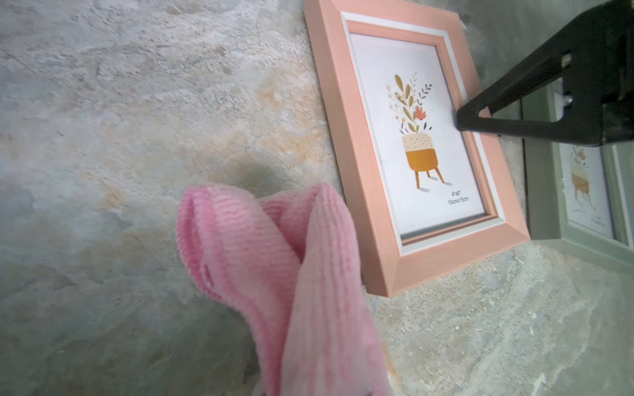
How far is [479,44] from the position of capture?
0.759 feet

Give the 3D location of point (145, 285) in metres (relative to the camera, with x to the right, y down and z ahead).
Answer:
(-0.080, 0.038, 0.106)

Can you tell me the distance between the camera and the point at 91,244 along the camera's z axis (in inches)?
4.03

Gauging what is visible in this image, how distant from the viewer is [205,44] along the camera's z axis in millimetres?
138

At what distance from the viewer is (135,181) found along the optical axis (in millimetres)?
113

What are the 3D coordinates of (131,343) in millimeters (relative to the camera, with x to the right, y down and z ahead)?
(-83, 61, 101)

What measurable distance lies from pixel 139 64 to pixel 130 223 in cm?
8.4

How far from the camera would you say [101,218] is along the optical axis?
10.5cm

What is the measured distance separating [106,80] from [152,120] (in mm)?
30

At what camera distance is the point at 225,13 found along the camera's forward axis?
0.147m

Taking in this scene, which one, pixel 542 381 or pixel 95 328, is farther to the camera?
pixel 542 381

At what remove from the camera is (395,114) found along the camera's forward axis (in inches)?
6.25

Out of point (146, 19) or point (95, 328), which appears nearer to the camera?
point (95, 328)

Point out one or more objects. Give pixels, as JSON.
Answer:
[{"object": "cloth", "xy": [267, 247]}]

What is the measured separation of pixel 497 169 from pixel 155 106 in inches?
9.53

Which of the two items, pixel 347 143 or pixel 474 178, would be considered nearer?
pixel 347 143

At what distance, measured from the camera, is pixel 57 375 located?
9.2 cm

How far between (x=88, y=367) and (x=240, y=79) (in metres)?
0.155
